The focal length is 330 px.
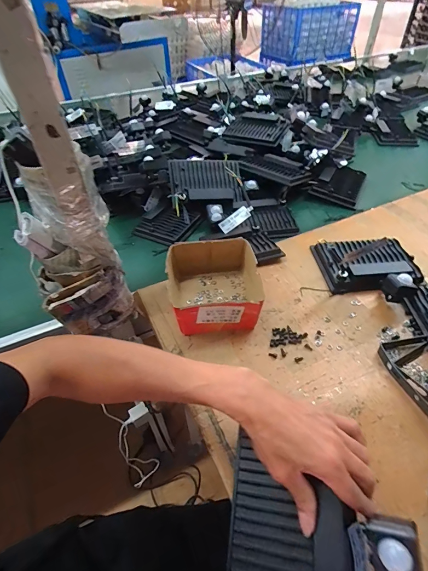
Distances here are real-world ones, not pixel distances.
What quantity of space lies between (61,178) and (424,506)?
1.875 ft

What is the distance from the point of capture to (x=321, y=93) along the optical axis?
1441 millimetres

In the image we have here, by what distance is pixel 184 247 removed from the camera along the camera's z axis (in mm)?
554

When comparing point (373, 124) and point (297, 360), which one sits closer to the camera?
point (297, 360)

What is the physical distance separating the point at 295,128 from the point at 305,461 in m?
0.905

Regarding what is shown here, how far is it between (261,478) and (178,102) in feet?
4.788

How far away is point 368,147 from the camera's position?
3.907ft

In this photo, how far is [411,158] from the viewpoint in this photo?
3.817ft

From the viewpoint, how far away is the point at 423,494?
378 millimetres

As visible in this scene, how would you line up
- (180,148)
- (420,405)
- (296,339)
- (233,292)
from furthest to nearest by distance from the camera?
(180,148)
(233,292)
(296,339)
(420,405)

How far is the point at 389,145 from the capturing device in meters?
1.171

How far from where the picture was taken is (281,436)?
0.300m

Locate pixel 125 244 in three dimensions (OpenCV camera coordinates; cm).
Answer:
(-20.8, -9.7, 76.1)

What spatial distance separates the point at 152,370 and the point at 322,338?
302 millimetres

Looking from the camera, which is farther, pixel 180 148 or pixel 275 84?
pixel 275 84

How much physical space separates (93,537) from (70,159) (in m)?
0.542

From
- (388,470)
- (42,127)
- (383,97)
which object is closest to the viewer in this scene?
(42,127)

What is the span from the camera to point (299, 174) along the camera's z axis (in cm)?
86.2

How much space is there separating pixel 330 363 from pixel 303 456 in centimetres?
22.5

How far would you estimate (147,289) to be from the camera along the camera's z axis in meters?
0.617

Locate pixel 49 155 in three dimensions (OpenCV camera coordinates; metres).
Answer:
(-0.194, -0.153, 0.382)

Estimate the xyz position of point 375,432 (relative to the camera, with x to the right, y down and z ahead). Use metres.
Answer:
(0.212, 0.192, 0.426)

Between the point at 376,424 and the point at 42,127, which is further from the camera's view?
the point at 376,424
